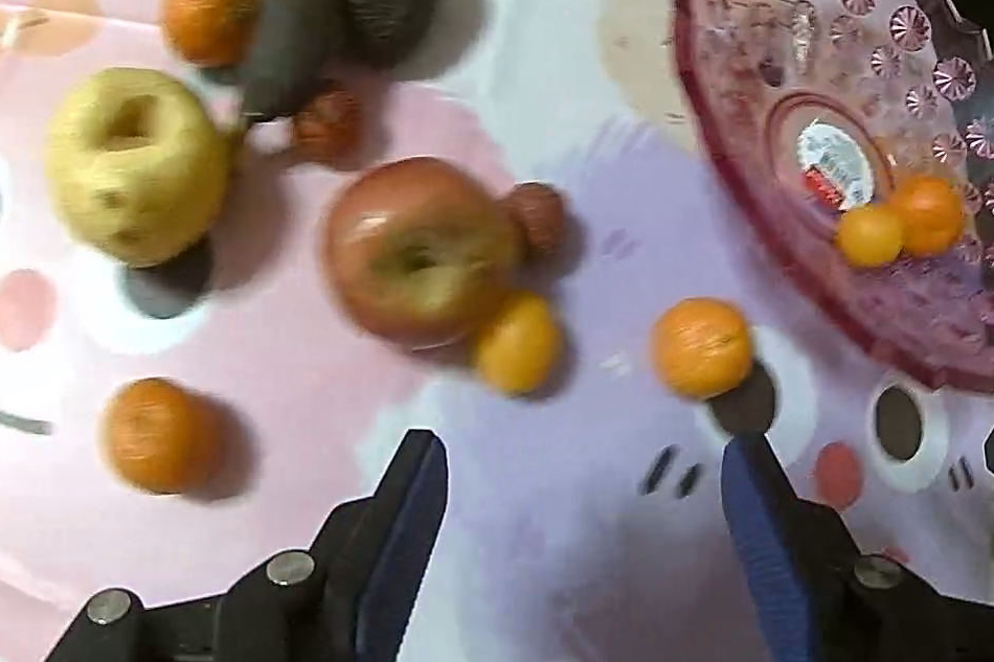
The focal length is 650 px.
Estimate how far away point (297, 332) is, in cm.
22.4
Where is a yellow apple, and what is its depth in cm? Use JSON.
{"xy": [136, 167], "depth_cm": 16.8}
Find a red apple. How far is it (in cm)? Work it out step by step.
Pixel: (421, 251)
Endpoints: (337, 198), (497, 311)
Span in the image = sqrt((497 - 337)^2 + (311 - 198)^2) = 196 px
Physical span ≈ 6.4 cm
Distance from the camera = focal length * physical span / span in the image = 650 * 6.4 / 196 = 21.2 cm
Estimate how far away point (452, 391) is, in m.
0.237
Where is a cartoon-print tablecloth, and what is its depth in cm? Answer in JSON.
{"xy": [560, 622], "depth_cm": 22.3}
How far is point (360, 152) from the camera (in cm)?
25.3
